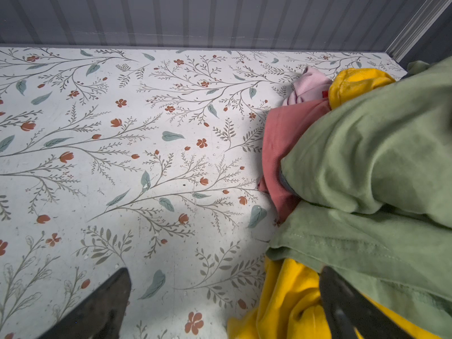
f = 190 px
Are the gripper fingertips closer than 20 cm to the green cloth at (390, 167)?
Yep
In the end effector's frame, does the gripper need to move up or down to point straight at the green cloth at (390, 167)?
up
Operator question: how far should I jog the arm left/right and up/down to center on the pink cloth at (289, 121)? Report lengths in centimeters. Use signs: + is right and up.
+8.9, +2.7
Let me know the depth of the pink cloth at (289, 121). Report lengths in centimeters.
25.3
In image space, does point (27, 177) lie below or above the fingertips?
Above
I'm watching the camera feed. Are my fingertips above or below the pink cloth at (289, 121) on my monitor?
Below
